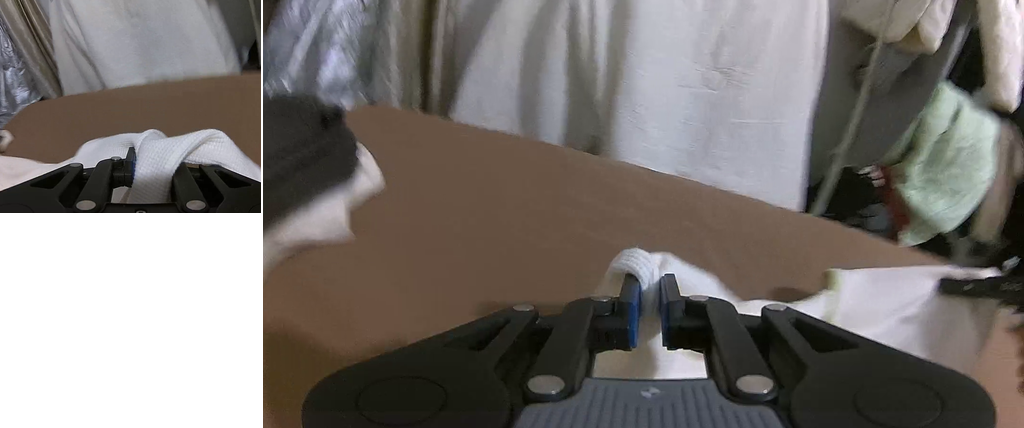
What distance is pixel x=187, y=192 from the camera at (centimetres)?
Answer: 6.3 centimetres.
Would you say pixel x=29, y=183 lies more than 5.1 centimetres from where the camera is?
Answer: Yes.
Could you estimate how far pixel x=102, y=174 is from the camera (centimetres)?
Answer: 8.2 centimetres.
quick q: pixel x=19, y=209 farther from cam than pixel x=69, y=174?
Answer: No.
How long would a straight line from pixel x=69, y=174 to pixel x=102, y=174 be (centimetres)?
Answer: 1.6 centimetres.
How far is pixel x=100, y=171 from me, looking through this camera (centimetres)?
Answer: 8.6 centimetres.
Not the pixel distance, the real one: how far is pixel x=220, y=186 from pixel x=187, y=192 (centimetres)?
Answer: 1.4 centimetres.
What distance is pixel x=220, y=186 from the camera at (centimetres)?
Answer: 6.4 centimetres.
